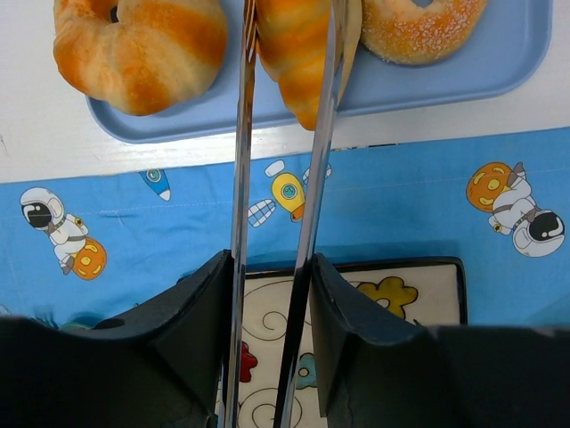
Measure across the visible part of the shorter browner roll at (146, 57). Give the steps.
Physical size ~ 10.2 cm
Endpoints: (54, 57), (223, 57)
Size in pixels = 223 - 54 = 169 px
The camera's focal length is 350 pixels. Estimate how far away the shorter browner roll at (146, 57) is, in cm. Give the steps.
Distance from the camera = focal length * physical size / size in pixels = 350 * 10.2 / 169 = 21.1 cm
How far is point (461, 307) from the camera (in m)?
0.253
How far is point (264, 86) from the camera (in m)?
0.240
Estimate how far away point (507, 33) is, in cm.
22.4
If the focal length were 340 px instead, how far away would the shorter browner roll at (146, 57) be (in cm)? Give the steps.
Distance from the camera = focal length * physical size / size in pixels = 340 * 10.2 / 169 = 20.5 cm
